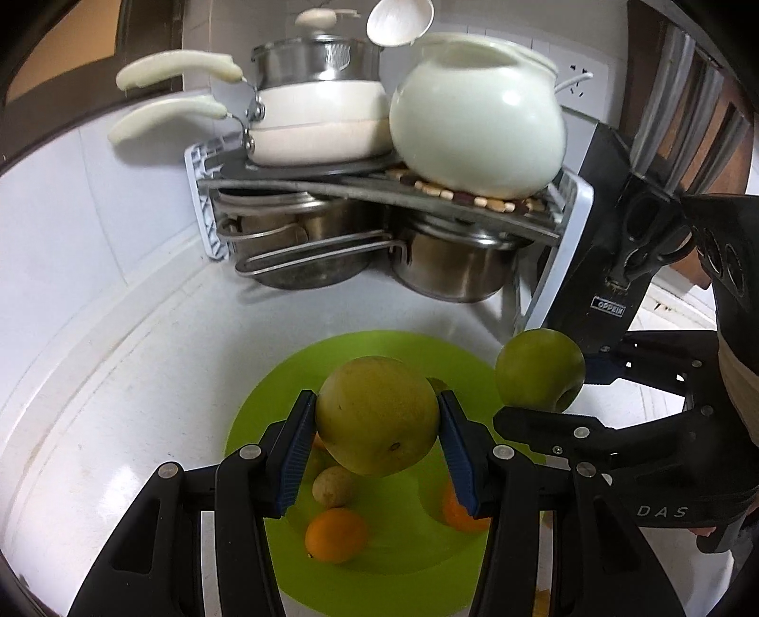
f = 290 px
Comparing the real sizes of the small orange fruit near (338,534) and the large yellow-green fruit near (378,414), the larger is the large yellow-green fruit.
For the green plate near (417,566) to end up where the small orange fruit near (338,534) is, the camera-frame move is 0.04 m left, 0.03 m up and 0.00 m back.
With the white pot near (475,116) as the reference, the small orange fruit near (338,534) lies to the left in the picture.
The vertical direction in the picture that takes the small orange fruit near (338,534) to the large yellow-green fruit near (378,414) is up.
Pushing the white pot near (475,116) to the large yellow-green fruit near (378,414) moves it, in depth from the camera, closer
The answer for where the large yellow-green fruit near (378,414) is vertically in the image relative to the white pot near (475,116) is down.
